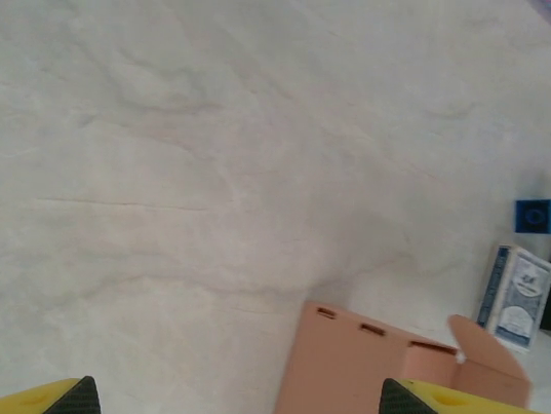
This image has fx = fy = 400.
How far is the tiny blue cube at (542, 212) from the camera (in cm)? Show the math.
Physical size ≈ 3.1 cm
Edge pixels: (542, 199), (542, 233)
Apparent size = 233 − 199 = 34 px
Depth = focal length × physical size / apparent size = 400 × 3.1 / 34 = 36.5 cm
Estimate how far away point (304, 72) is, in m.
0.288
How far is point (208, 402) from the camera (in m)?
0.278
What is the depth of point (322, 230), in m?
0.303
